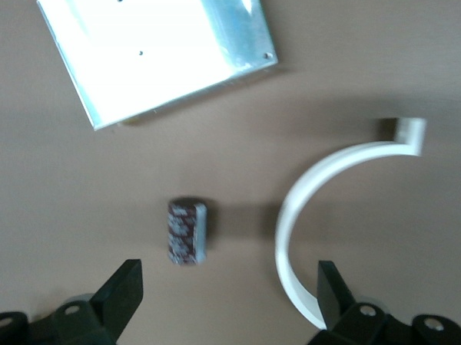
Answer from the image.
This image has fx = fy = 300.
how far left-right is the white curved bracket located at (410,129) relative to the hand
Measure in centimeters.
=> Roughly 12 centimeters to the right.
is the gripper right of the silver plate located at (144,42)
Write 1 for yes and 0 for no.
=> 1
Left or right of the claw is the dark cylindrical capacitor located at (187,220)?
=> Pretty sure it's left.
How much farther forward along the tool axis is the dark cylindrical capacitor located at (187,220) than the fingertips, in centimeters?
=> It's 6 centimeters.
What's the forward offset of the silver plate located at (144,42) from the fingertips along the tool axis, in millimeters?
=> 32 millimeters ahead.
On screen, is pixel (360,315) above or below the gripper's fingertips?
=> Pixel (360,315) appears below the gripper's fingertips in the 2D image.
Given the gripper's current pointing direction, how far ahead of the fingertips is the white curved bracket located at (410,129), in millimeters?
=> Roughly 42 millimeters ahead of the tips.
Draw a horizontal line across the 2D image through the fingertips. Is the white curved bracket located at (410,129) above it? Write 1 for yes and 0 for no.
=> 1.
